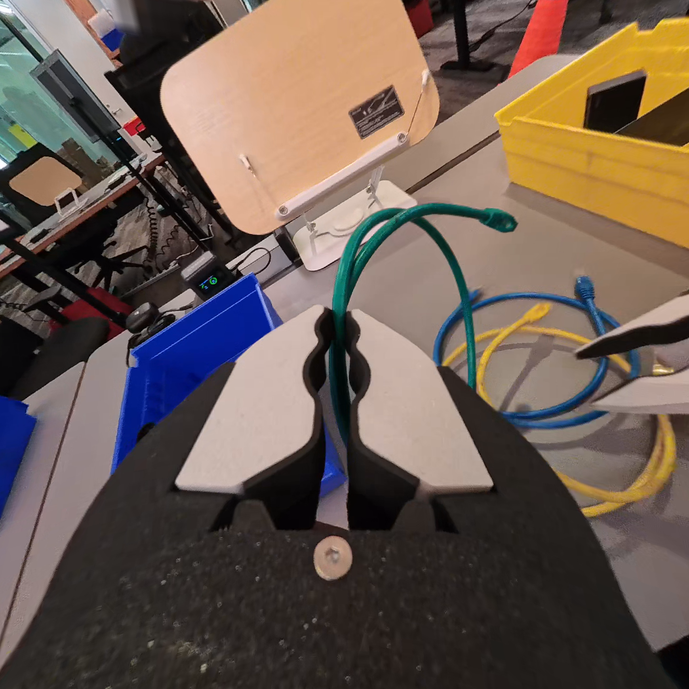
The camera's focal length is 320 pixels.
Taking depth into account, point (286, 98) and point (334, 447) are 45.5 cm apart.
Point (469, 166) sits 55.9 cm from the camera.
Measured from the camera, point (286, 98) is 42.4 cm away.
